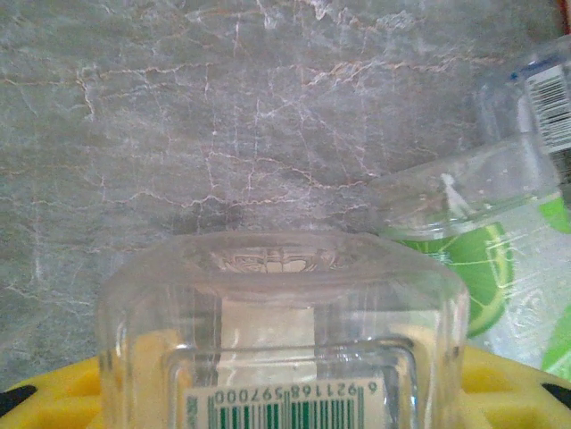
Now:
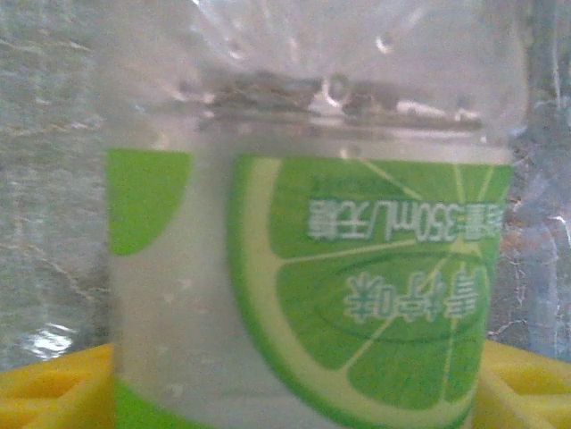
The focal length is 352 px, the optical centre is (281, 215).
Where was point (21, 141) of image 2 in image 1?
[236, 209]
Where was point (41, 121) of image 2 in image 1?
[248, 198]
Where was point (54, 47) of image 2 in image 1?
[260, 160]
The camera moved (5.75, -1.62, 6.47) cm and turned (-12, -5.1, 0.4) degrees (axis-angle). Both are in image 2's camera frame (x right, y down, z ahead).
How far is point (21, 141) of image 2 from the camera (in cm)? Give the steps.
Match in image 1: (236, 209)
Lens distortion: small
Corrected for the turn = (236, 209) rotated by (12, 5.1, -0.4) degrees = (267, 134)
Shift in x = 267 - 21 = 246 px
Pixels from centre = 267 - 281 = -14 px
Depth = (focal length × move right - pixels from centre × move ahead) / shift = (352 × 5.75 - (-14) × 6.47) / 246 = (2024 - (-90.58)) / 246 = 2114.58 / 246 = 8.6 cm
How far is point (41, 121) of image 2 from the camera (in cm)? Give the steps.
Match in image 1: (248, 198)
Lens distortion: small
Corrected for the turn = (248, 198) rotated by (12, 5.1, -0.4) degrees = (279, 123)
Shift in x = 279 - 41 = 238 px
Pixels from centre = 279 - 281 = -2 px
Depth = (focal length × move right - pixels from centre × move ahead) / shift = (352 × 5.75 - (-2) × 6.47) / 238 = (2024 - (-12.94)) / 238 = 2036.94 / 238 = 8.6 cm
